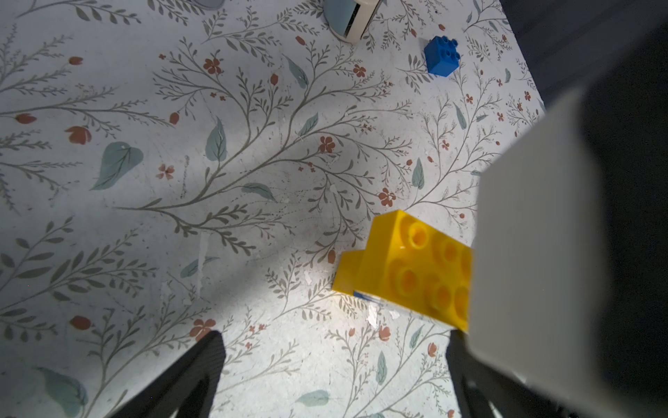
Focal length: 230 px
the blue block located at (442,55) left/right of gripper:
Right
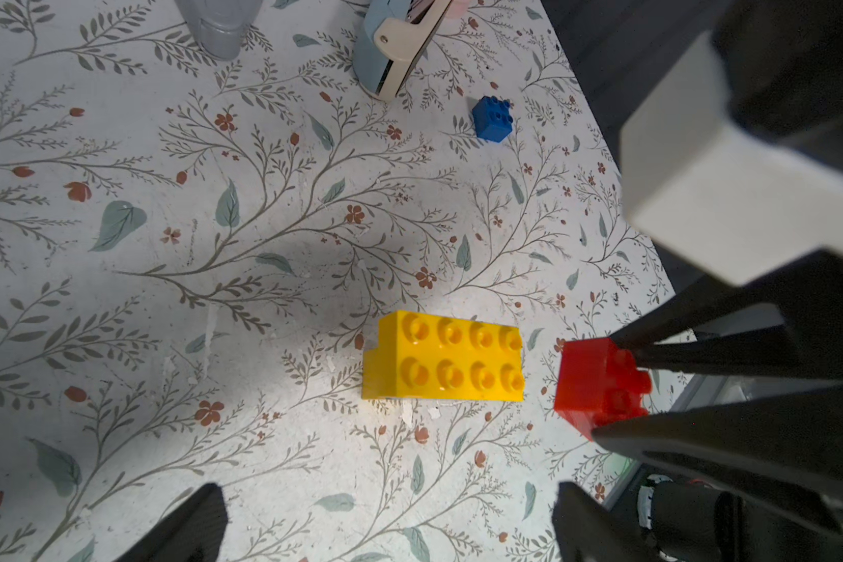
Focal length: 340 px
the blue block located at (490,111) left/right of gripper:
Right
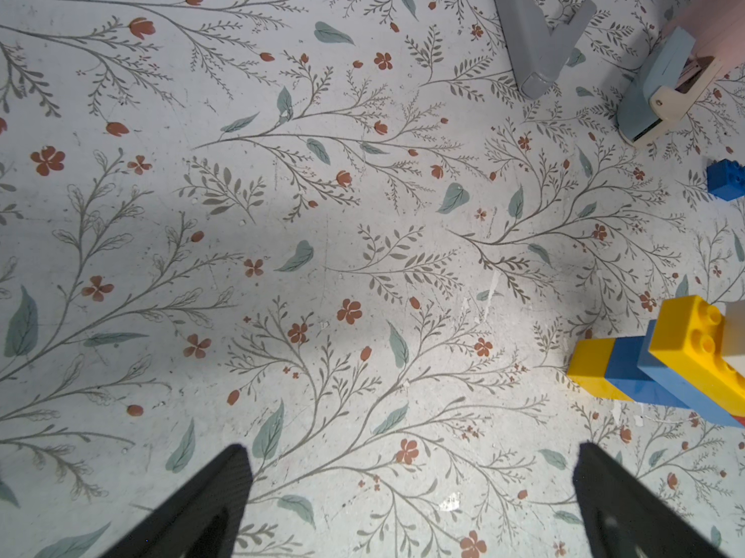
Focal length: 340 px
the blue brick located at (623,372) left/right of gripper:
Right
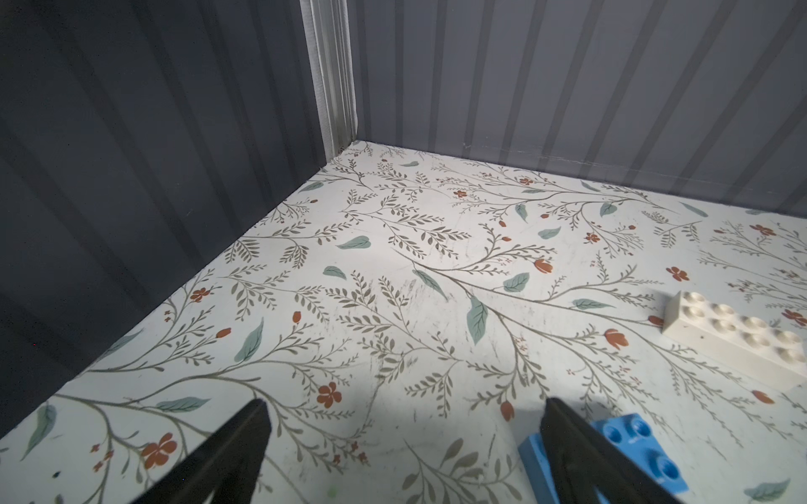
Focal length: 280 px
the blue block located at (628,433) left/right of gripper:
Right
